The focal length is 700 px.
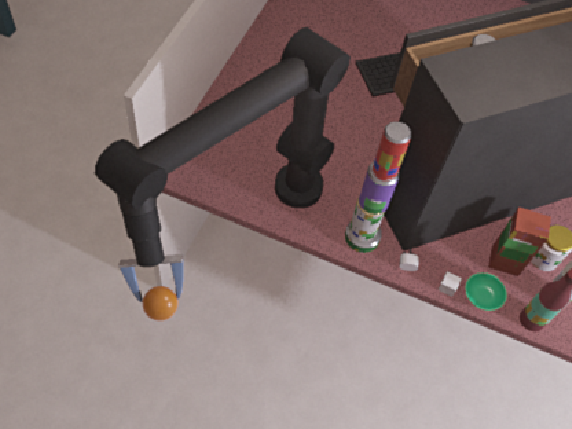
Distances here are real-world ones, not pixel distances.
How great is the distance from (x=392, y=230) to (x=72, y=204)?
1.206 metres

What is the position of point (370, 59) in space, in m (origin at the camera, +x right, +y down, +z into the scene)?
(0.238, -0.436, 2.000)

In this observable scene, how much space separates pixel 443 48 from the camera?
1466 millimetres

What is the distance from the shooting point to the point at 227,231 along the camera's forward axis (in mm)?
2397

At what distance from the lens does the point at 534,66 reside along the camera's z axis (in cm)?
138.0

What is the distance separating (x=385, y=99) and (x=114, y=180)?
92.0 centimetres

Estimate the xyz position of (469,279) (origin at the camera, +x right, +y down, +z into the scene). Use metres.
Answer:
(0.427, 0.152, 1.638)

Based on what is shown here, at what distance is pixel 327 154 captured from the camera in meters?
1.620

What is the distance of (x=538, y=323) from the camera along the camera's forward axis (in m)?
1.574

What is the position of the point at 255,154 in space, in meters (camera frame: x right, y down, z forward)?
(-0.080, -0.153, 1.813)

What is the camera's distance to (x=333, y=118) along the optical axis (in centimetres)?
189.7

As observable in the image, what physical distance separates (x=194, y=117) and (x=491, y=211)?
78.4cm

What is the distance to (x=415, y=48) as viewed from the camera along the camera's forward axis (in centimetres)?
143.1

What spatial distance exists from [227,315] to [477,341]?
31.79 inches

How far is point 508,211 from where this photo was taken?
1.737 m

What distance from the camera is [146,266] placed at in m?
1.395
